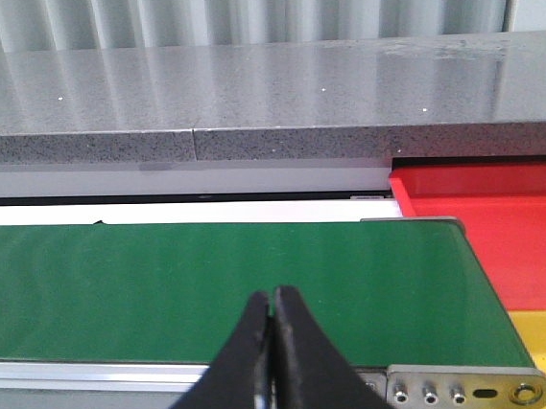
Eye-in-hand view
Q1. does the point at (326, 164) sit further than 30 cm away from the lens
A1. yes

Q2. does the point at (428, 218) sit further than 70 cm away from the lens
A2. no

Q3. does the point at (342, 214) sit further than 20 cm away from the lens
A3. yes

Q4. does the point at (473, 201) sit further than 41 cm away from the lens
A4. yes

